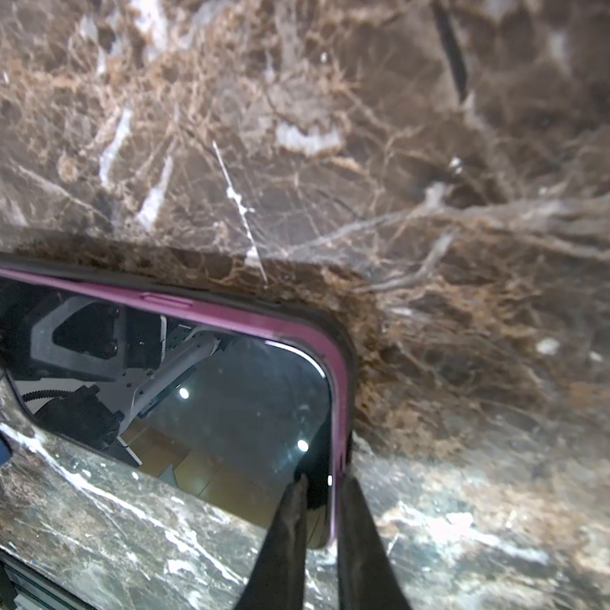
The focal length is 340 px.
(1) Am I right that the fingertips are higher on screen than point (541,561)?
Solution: Yes.
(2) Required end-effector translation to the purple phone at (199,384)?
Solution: Left: 1.3 in, up: 0.9 in, forward: 0.6 in.
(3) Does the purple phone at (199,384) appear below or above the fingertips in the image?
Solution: Above.
